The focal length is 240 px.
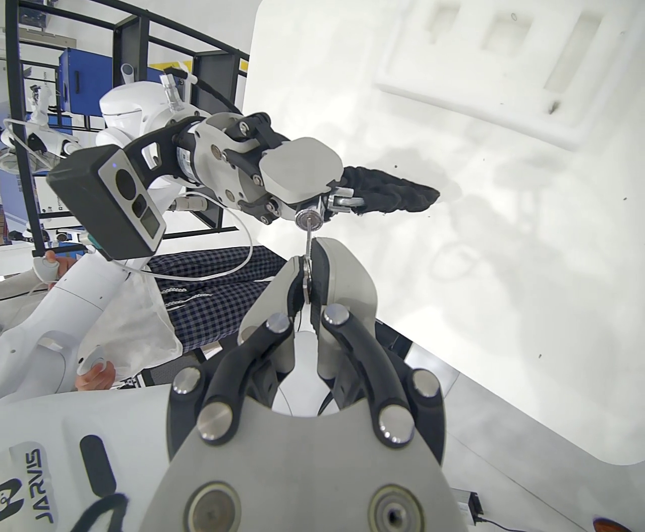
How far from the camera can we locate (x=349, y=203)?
0.553ft

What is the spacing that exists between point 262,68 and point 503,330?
0.767 m

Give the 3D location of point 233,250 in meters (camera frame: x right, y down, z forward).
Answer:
(-0.370, -0.061, 0.964)

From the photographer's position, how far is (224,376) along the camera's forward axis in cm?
6.9

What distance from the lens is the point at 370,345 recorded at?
0.076 meters

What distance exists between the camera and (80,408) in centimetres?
25.9

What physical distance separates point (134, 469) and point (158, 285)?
60.6cm

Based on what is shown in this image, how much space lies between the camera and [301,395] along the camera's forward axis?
1.450 feet

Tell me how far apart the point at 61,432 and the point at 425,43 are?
2.216 feet

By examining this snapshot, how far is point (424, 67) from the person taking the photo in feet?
1.108

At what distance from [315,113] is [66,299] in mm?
577

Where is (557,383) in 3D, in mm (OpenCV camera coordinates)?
(362, 182, 356)

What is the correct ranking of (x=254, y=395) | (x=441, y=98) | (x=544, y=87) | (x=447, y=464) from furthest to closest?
(x=447, y=464), (x=441, y=98), (x=544, y=87), (x=254, y=395)

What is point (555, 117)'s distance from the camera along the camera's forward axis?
0.269 metres

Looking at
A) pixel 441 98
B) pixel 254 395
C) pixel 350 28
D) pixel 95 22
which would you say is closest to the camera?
pixel 254 395

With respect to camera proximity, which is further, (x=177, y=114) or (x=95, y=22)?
(x=95, y=22)

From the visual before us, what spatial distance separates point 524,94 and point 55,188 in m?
0.473

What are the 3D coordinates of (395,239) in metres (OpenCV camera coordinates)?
(0.137, -0.051, 0.465)

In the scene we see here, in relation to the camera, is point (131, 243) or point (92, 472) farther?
point (92, 472)

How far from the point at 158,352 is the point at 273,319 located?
78.2 cm

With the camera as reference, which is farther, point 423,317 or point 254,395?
point 423,317

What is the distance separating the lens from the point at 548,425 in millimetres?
372

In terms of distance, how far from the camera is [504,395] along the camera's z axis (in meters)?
0.407
